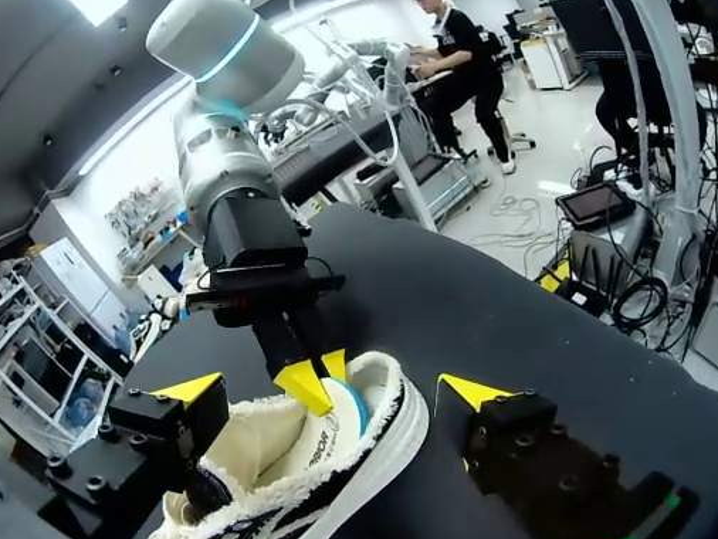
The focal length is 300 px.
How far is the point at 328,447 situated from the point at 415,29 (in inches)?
223.38

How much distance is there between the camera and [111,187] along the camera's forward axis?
3.28 metres

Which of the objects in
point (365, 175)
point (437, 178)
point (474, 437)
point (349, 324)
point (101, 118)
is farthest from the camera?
point (101, 118)

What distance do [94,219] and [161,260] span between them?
4.672 feet

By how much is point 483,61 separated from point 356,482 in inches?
87.68

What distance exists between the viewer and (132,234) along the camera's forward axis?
3625mm

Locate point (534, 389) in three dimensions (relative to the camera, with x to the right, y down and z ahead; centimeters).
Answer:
(11.8, 7.8, 16.4)

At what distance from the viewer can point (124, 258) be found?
3560 mm

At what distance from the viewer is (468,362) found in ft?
0.68

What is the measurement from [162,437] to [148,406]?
11 millimetres

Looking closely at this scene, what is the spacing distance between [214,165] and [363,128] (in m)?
1.19

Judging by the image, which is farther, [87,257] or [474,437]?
[87,257]

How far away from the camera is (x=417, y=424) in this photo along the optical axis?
145 millimetres

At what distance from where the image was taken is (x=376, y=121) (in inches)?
50.84

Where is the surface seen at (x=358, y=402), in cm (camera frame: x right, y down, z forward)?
(0.1, 7.7, 16.4)

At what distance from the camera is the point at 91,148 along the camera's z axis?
2861 mm

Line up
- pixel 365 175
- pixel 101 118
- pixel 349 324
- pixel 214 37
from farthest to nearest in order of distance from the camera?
pixel 101 118
pixel 365 175
pixel 349 324
pixel 214 37

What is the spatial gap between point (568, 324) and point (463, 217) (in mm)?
1653

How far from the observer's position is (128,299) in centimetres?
338.1

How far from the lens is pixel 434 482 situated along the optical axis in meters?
0.15

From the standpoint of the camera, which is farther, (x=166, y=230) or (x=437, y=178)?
(x=166, y=230)

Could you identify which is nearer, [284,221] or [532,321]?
[532,321]

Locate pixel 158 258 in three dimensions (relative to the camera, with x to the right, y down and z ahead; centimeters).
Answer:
(-294.6, -16.9, 371.4)
